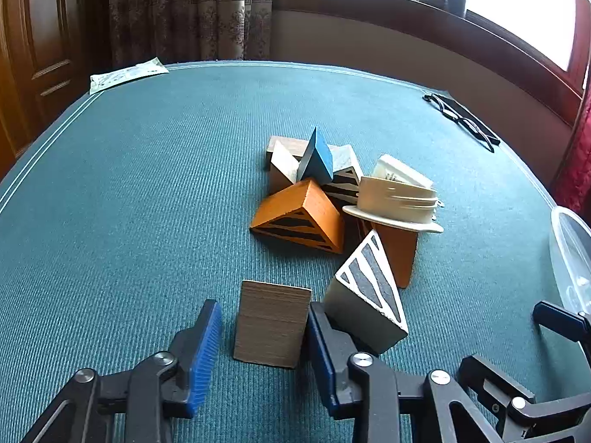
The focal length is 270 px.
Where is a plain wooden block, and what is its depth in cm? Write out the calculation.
Location: (271, 321)
Opposite edges: (237, 319), (303, 329)
Apparent span = √((303 - 237)² + (329 - 319)²) = 67 px
Actual span ≈ 2.8 cm
Depth = focal length × actual span / apparent span = 270 × 2.8 / 67 = 11.3 cm
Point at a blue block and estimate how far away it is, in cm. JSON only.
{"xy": [317, 159], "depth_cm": 14.8}
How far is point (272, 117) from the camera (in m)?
0.270
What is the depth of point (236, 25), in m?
0.630
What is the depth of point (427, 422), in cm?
5.2
